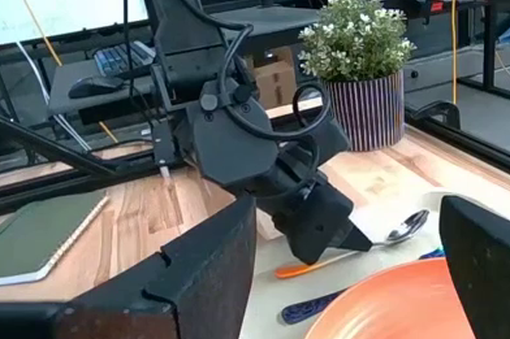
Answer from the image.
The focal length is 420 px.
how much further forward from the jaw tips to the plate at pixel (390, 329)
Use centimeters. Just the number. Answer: 18.3
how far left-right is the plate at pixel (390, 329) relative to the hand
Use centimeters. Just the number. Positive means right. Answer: 5.6
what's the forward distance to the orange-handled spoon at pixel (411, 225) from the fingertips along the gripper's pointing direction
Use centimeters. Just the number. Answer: 32.9
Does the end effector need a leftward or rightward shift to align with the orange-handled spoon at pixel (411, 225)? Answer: right
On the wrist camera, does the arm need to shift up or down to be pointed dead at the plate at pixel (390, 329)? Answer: down
